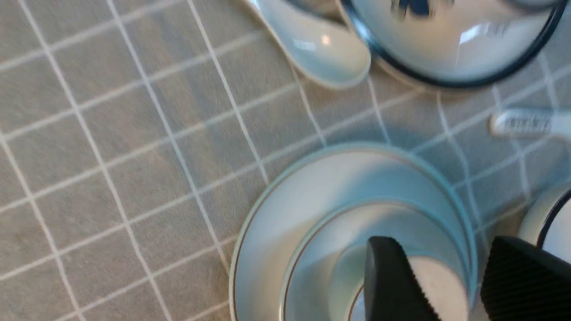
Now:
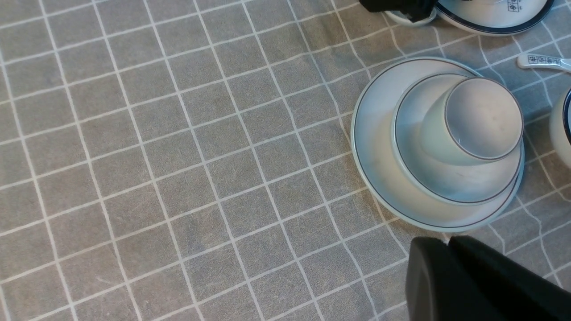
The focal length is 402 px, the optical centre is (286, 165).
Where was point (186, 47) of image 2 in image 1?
out of view
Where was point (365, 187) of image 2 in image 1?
out of view
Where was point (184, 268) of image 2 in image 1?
out of view
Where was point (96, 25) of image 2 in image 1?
out of view
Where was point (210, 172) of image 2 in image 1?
out of view
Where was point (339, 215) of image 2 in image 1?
out of view
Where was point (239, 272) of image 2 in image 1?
out of view
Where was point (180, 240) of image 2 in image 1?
out of view
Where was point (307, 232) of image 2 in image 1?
out of view
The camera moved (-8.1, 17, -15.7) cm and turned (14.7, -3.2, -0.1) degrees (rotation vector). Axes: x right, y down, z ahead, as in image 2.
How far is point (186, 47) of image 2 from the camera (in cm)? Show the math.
Match in image 1: out of view, so can't triangulate
Estimated depth ≈ 40.9 cm
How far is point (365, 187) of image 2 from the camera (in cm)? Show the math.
Match in image 1: out of view, so can't triangulate
Estimated depth ≈ 40.0 cm
